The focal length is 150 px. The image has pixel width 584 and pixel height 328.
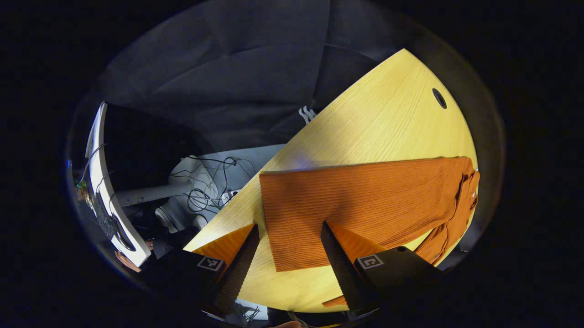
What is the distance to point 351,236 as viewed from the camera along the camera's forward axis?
0.103 m

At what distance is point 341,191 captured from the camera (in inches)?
5.36

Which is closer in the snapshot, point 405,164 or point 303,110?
point 405,164

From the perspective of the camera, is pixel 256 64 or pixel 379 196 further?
pixel 256 64

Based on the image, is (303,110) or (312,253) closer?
(312,253)

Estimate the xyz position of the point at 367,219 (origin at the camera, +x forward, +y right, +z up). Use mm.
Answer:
(137, 85, -66)

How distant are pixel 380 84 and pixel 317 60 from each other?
13.89 inches

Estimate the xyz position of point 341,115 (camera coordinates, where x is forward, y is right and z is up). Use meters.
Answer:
(0.138, 0.053, 0.062)

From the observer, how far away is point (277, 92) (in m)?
0.545

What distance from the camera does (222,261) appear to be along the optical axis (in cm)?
6.2

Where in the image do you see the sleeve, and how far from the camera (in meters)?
(356, 205), 0.136 meters

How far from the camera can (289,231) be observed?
0.134m

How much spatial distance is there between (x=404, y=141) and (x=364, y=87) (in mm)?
92

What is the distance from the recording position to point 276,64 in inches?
14.05

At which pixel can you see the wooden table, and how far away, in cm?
(365,132), 13.9 cm

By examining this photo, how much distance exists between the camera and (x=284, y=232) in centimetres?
13.4

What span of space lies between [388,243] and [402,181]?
97mm

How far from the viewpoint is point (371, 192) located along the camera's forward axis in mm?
138

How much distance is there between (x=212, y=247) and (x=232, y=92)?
57.4 cm
